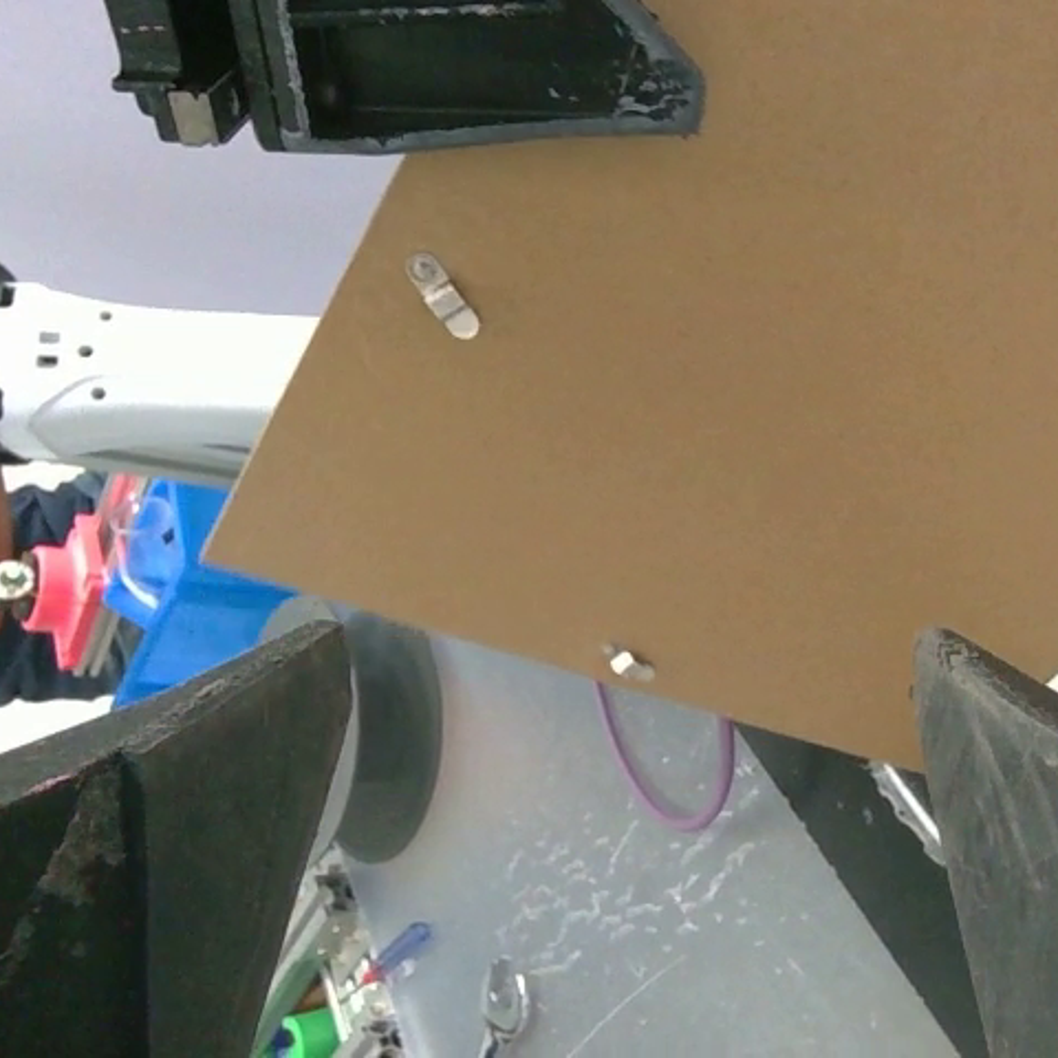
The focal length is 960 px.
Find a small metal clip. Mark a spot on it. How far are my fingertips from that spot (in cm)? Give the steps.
Where the fingertips would meet: pixel (626, 645), depth ≈ 14.9 cm
Small metal clip: pixel (428, 274), depth ≈ 21.8 cm
Ahead = object depth - fingertip depth = 21.8 - 14.9 = 6.9 cm
Right of the fingertips ≈ -4.8 cm
Down from the fingertips ≈ -7.6 cm
Distance = sqrt(ahead^2 + right^2 + down^2) = sqrt(6.9^2 + (-4.8)^2 + (-7.6)^2) = 11.3 cm
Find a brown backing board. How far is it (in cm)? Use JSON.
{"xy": [929, 336], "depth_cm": 25.7}
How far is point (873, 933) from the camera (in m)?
0.421
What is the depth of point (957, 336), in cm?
25.9
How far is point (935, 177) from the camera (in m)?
0.227
